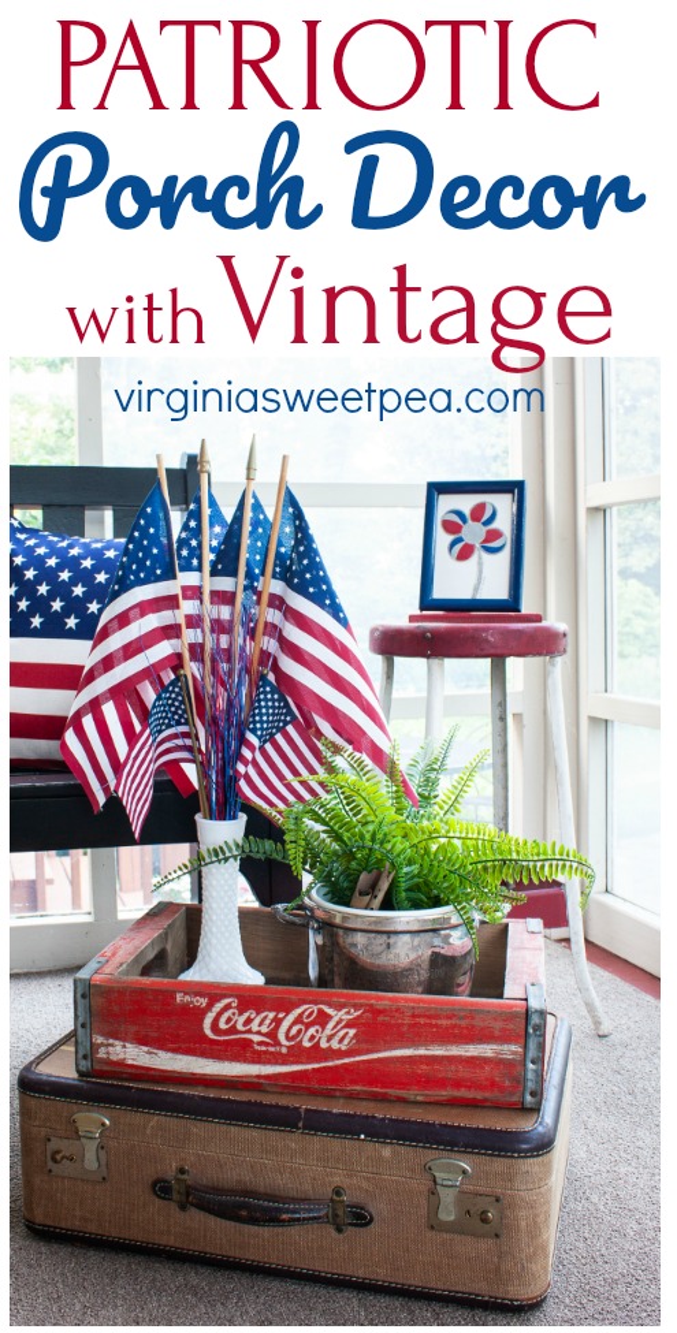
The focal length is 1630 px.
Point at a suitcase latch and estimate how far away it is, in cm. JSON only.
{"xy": [461, 1202], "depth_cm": 159.5}
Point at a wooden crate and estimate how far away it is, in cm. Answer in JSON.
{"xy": [313, 1017], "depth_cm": 164.3}
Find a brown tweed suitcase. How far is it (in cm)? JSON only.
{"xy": [302, 1180], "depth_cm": 163.3}
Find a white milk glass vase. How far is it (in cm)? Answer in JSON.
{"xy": [220, 911], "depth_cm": 181.8}
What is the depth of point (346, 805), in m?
1.753
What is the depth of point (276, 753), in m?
1.981
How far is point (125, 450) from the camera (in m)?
2.813
